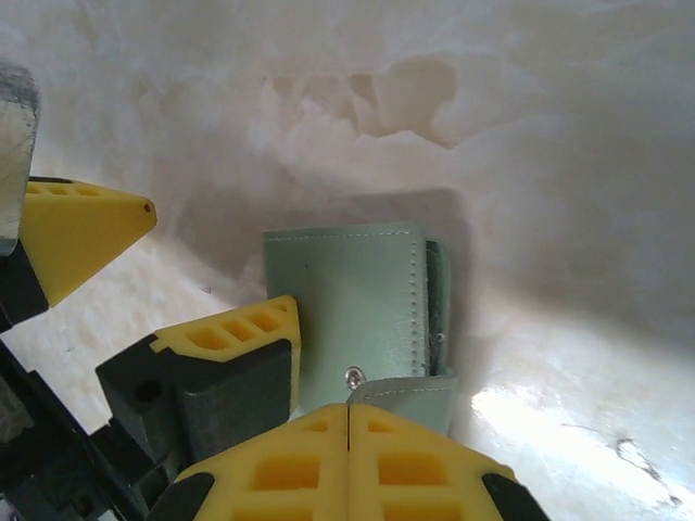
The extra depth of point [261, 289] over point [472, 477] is 12.8 centimetres.
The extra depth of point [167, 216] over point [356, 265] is 7.3 centimetres.
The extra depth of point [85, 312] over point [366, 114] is 12.8 centimetres.
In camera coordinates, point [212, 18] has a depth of 18.6 centimetres.
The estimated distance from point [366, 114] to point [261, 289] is 8.7 centimetres.
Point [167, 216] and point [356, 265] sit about 12.3 centimetres from each other.
